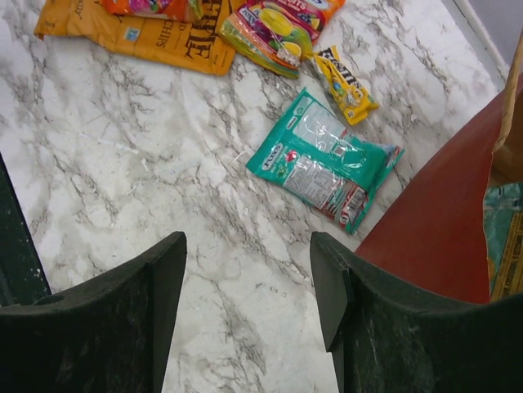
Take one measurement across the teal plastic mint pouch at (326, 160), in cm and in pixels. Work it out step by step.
Actual size ≈ 16.1 cm
Edge pixels: (274, 128), (376, 191)
Size in pixels = sqrt((376 - 274)^2 + (191 - 128)^2) = 120 px
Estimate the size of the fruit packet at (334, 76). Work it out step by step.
Actual size ≈ 11.5 cm
Edge pixels: (318, 53), (365, 117)
Size in pixels = sqrt((365 - 318)^2 + (117 - 53)^2) = 79 px
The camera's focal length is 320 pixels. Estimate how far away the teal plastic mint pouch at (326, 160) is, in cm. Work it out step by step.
Distance = focal length * actual size / size in pixels = 320 * 16.1 / 120 = 42.9 cm
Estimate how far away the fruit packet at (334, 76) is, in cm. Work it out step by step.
Distance = focal length * actual size / size in pixels = 320 * 11.5 / 79 = 46.6 cm
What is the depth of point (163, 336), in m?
0.113
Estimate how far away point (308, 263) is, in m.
0.432
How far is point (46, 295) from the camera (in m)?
0.416
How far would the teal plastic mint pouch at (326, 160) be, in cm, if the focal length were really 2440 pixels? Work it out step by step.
Distance = focal length * actual size / size in pixels = 2440 * 16.1 / 120 = 327.4 cm
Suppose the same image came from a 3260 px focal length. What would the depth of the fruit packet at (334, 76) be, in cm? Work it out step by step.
Distance = focal length * actual size / size in pixels = 3260 * 11.5 / 79 = 474.6 cm
